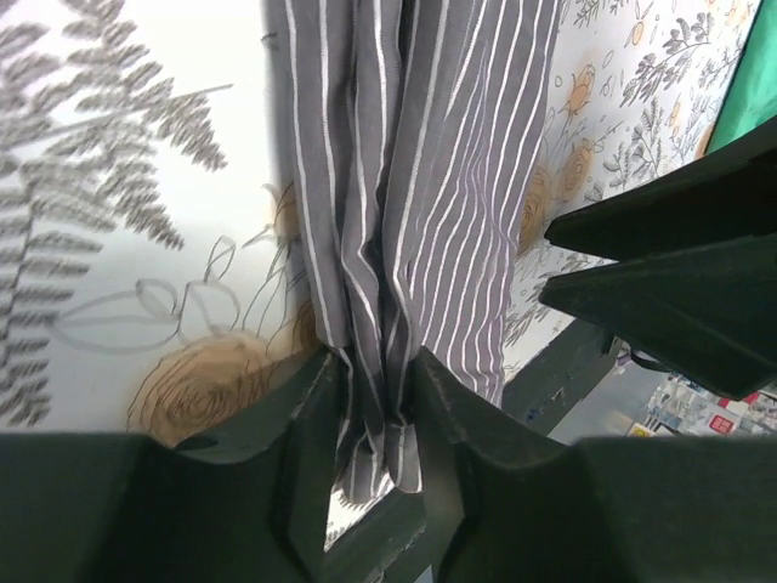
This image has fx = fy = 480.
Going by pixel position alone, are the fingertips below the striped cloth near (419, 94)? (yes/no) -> yes
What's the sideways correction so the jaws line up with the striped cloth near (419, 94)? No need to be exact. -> 1 centimeter to the right
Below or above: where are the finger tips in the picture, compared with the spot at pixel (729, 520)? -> above
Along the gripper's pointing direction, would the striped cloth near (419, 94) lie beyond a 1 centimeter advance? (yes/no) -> yes
